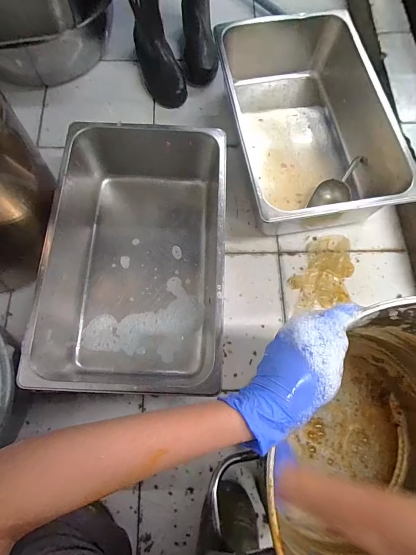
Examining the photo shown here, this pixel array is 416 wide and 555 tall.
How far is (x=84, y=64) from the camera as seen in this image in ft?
2.889

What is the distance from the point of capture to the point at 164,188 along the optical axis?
2.498ft

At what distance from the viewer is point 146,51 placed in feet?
2.745

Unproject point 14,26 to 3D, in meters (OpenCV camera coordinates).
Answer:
(-0.468, -0.607, 0.731)

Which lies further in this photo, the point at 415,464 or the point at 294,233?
the point at 294,233

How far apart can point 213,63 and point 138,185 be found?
0.435 metres

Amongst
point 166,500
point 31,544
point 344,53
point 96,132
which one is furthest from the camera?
point 344,53

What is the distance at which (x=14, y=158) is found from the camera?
1.606ft

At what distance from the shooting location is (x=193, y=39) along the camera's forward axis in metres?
0.850

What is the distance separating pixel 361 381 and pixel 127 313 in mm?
510

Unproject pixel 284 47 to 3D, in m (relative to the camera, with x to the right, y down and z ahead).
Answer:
(0.209, -0.631, 0.857)

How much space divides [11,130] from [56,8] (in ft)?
1.044

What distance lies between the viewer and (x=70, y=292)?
2.023 ft

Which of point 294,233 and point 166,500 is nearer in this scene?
point 166,500

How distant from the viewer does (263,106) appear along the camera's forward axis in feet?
2.825

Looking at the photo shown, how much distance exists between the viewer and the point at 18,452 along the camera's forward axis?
8.77 inches

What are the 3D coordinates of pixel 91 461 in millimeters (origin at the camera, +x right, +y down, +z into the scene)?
(-87, 138, 224)

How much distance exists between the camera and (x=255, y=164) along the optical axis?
79.3 centimetres

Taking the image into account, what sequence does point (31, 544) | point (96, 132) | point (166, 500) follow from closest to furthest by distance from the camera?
point (31, 544)
point (166, 500)
point (96, 132)

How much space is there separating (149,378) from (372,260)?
1.874 feet

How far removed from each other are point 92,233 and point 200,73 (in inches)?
21.87

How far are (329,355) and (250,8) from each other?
1.151m

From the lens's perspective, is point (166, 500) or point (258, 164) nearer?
point (166, 500)
